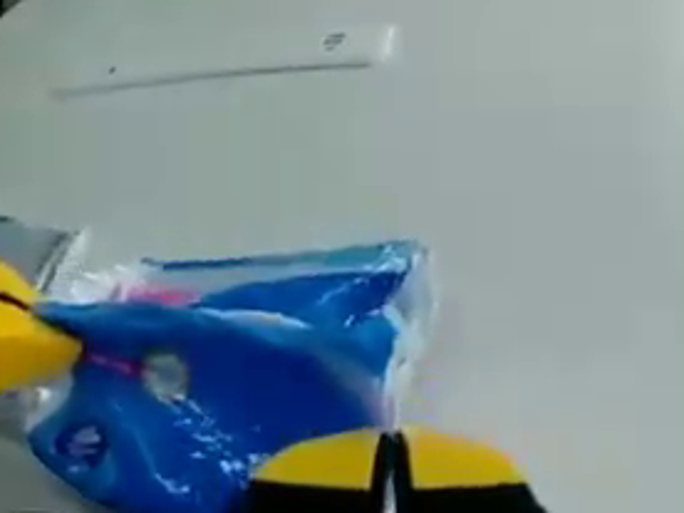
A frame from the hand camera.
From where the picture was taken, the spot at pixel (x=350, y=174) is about 25 cm away.
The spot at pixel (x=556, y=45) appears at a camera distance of 30 cm.
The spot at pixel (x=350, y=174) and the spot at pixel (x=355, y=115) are 5 cm apart.
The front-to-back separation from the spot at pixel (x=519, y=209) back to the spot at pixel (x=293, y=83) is 10 cm.
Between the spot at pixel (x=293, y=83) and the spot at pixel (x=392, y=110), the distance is 8 cm.
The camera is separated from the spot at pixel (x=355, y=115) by 28 cm.
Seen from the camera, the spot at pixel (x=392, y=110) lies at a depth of 28 cm.
